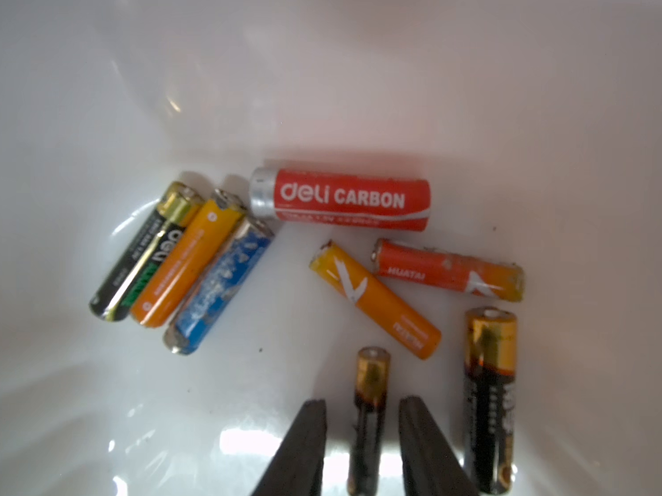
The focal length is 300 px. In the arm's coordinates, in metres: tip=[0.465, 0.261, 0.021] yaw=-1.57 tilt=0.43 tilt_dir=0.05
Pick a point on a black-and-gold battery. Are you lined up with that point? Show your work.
Black-and-gold battery: at (370, 378)
Spot straight below the gripper: (361, 423)
Offset right in the picture: about 0.003 m
Offset up in the picture: about 0.015 m
Picture right, in the arm's axes = (cos(yaw), sin(yaw)) = (cos(-1.57), sin(-1.57)) = (0.001, -1.000)
Picture up, in the arm's axes = (-sin(yaw), cos(yaw)) = (1.000, 0.001)
Move = offset right * picture right + offset up * picture up = 0.003 * (0.001, -1.000) + 0.015 * (1.000, 0.001) = (0.015, -0.003) m
Target = tip + move = (0.465, 0.261) + (0.015, -0.003) = (0.480, 0.258) m
Distance to move = sqrt(0.015^2 + (-0.003)^2) = 0.015 m
Lined up (within 0.02 m)? 0.015 < 0.02, so yes
